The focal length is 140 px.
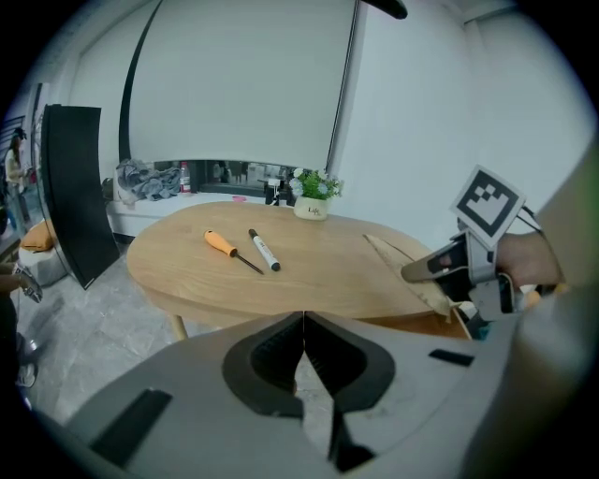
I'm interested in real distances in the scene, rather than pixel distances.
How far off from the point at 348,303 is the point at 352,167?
2.225ft

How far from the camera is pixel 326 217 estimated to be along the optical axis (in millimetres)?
528

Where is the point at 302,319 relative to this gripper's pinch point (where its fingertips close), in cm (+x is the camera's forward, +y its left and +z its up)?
(-1.2, 0.7, -0.6)

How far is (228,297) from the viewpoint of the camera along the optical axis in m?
0.171

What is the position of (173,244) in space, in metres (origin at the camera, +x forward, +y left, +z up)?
(0.239, 0.270, -0.009)

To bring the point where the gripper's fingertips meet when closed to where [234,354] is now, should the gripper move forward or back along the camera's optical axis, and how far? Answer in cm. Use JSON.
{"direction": "back", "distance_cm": 6.0}

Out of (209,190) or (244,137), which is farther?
(209,190)

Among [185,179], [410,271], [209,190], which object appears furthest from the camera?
[209,190]

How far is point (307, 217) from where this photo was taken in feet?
1.612

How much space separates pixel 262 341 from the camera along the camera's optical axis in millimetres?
61

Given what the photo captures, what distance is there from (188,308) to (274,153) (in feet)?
2.701

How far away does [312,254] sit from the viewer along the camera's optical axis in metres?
0.305

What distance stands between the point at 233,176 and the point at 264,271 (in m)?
1.030

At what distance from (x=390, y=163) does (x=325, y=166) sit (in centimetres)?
37.1

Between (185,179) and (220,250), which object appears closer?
(220,250)

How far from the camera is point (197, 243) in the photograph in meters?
0.261

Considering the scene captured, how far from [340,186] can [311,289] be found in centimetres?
38.0

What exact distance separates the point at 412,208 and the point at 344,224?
604 millimetres

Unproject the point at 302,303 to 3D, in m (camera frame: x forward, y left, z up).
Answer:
(0.187, -0.002, -0.088)

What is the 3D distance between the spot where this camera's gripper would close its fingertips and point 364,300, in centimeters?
14.1

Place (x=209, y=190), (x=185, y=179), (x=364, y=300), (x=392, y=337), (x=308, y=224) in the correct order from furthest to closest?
1. (x=209, y=190)
2. (x=185, y=179)
3. (x=308, y=224)
4. (x=364, y=300)
5. (x=392, y=337)

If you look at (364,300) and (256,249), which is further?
(256,249)

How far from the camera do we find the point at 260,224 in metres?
0.396

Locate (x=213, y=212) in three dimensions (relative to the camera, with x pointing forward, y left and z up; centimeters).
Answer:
(42.4, 29.2, 9.2)

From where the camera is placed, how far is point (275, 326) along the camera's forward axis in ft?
0.260

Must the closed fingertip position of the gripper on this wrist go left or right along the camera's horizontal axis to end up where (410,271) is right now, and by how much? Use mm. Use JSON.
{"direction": "right", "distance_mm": 151}

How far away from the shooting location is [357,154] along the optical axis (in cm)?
62.1
